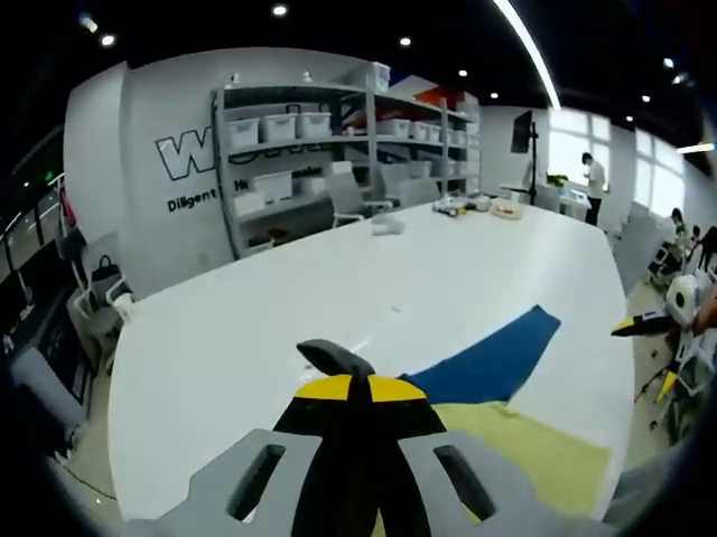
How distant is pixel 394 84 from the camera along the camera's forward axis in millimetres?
2871

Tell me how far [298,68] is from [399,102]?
1306mm

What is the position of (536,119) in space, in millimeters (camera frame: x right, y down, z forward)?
(3855, -3320, 3442)

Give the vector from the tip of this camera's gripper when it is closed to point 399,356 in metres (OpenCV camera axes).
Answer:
(0.066, 0.104, 0.270)

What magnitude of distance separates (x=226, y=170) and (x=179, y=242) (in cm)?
97.4

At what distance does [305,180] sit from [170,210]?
1.413 meters

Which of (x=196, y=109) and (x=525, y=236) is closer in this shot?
(x=525, y=236)

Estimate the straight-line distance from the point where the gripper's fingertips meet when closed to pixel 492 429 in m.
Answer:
0.279

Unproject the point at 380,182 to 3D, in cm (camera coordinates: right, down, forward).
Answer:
(18.5, -90.7, 242.2)

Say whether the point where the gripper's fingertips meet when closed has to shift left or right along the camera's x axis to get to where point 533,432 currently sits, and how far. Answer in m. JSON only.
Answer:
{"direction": "right", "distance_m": 0.249}

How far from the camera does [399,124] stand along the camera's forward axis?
2.485 metres

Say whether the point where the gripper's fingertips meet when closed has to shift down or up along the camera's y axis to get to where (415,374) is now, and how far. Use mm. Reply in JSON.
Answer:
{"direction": "down", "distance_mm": 122}

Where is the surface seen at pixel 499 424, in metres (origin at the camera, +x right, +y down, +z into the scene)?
(0.194, 0.224, 0.243)

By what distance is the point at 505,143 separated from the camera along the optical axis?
4162 millimetres

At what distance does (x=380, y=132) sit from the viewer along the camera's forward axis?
2.618 meters

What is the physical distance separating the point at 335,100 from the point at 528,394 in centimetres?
301.7

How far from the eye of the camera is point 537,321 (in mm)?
419

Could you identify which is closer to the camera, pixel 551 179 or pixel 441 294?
pixel 441 294

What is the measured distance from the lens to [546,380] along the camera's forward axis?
0.286 m

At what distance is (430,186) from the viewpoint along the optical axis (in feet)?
5.172

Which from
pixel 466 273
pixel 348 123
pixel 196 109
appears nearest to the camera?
pixel 466 273

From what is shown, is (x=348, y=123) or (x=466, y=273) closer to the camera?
(x=466, y=273)

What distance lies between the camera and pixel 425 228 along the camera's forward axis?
1.002m

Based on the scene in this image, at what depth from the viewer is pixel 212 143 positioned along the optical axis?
5.709 feet

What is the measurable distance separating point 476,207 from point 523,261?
647 millimetres

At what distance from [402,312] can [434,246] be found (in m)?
0.392

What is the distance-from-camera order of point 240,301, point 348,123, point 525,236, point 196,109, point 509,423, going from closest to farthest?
point 509,423 → point 240,301 → point 525,236 → point 196,109 → point 348,123
